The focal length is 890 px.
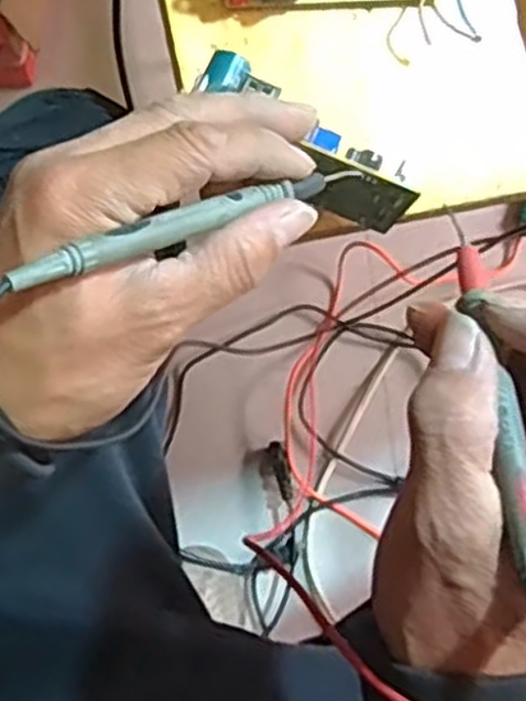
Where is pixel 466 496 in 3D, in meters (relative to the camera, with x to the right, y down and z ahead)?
(0.059, 0.041, 0.279)

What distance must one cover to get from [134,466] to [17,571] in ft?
0.24

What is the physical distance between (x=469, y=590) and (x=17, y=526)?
0.22 meters

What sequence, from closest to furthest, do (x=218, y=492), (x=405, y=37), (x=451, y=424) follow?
(x=451, y=424), (x=405, y=37), (x=218, y=492)

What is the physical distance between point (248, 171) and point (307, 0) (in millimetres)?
139

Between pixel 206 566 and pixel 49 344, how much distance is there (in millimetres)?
654

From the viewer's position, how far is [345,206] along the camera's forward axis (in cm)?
37.9

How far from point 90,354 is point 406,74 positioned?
0.21 meters

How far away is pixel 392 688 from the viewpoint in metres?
0.31

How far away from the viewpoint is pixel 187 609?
0.48m

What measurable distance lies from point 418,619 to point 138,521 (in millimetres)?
195

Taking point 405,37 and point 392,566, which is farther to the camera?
point 405,37

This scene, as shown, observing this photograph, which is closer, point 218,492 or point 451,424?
point 451,424

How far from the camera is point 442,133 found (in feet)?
1.30

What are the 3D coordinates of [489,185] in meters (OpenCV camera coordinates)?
(0.100, -0.074, 0.397)

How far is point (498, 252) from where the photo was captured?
3.151 feet

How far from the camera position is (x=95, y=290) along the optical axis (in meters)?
0.27

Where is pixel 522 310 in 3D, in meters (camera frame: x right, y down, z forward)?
(0.081, -0.014, 0.288)

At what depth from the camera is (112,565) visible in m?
0.45

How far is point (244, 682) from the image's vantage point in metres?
0.49

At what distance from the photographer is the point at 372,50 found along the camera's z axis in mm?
392

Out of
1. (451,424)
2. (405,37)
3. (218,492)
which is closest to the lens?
(451,424)
